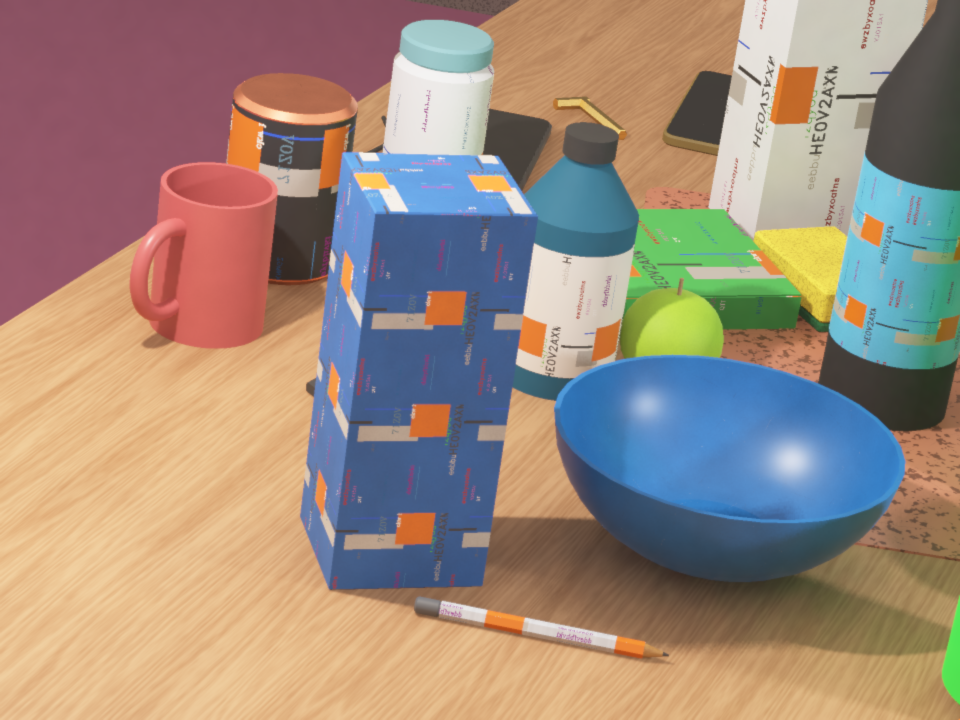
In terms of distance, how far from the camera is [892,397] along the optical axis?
63.56 inches

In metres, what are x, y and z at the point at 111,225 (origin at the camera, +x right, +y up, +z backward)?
(-0.428, 0.156, -3.295)

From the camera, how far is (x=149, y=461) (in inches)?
58.24

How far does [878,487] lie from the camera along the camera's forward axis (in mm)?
1465

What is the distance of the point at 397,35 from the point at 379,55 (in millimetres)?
95

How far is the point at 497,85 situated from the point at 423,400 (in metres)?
0.740

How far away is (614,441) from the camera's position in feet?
4.950

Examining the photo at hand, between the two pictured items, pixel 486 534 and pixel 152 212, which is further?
pixel 152 212

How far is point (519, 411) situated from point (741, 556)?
23.7 cm

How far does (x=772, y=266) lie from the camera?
1759 mm

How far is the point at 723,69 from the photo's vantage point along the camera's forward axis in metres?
2.151

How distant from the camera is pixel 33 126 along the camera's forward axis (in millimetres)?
3536

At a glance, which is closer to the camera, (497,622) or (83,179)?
(497,622)

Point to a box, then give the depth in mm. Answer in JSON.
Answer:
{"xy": [415, 369], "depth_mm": 1341}

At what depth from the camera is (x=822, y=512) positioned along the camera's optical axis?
1490 millimetres

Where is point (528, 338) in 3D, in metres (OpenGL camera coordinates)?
(0.027, 0.012, -1.595)

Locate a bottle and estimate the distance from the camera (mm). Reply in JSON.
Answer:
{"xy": [576, 264], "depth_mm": 1568}

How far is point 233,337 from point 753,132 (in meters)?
0.408
